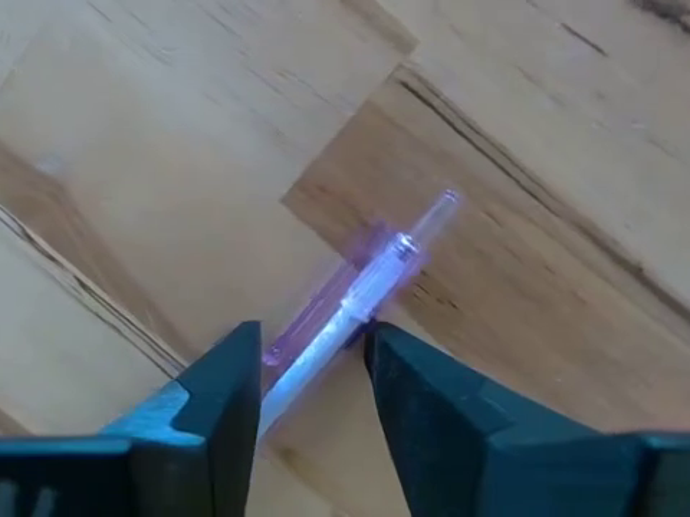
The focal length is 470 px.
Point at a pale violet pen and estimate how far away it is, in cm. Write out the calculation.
Location: (345, 303)
Endpoints: (270, 383), (453, 191)
Size in pixels = sqrt((453 - 270)^2 + (383 - 191)^2) = 265 px
Physical size: about 5.7 cm
Distance from the camera = focal length * physical size / size in pixels = 470 * 5.7 / 265 = 10.1 cm
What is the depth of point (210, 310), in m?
0.106
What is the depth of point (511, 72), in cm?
9.4
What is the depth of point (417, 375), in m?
0.078
